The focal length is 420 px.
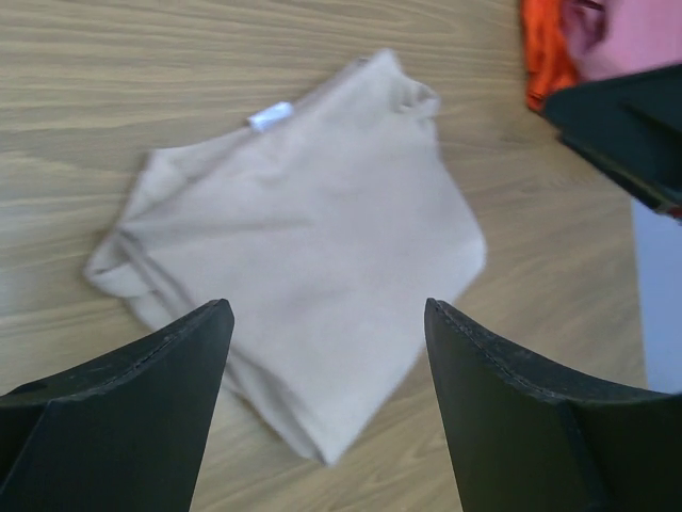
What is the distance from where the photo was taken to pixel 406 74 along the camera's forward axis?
1.177 ft

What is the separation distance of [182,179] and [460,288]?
227mm

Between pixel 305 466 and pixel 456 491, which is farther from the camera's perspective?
pixel 456 491

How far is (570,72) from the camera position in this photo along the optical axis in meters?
0.435

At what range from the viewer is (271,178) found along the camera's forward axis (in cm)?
25.8

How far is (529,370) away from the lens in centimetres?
8.2

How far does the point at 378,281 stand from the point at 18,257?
0.210 m

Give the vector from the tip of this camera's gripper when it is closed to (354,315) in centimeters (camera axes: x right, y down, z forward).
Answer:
(1.3, 2.0, 13.3)

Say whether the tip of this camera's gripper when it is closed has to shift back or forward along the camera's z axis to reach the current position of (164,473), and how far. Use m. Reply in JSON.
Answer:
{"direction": "back", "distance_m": 0.053}

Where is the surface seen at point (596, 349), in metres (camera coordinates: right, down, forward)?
(0.337, 0.117, 0.552)

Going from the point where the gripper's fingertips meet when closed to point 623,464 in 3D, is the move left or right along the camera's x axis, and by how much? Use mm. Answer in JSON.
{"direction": "right", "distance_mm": 40}

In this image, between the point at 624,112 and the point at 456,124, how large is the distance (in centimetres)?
22.3

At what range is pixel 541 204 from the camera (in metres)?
0.477

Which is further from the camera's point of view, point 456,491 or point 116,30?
point 456,491

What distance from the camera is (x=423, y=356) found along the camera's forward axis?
1.220 feet

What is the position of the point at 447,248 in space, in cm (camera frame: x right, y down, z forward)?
(8.4, -1.1, 33.9)

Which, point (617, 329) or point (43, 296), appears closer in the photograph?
point (43, 296)

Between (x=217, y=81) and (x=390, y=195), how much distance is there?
0.475 ft

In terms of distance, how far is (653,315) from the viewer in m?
0.654

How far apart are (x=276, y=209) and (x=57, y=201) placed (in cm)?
11.8

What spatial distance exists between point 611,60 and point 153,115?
0.422m

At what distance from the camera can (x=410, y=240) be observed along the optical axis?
0.322 meters

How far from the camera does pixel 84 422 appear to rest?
67mm

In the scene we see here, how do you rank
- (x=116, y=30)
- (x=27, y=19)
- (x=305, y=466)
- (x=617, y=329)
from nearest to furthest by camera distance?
(x=27, y=19), (x=116, y=30), (x=305, y=466), (x=617, y=329)

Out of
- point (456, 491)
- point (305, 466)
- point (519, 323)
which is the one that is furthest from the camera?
point (519, 323)

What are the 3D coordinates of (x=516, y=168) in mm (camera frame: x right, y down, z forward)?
(187, -102, 449)

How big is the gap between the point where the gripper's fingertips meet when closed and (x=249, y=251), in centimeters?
11.5
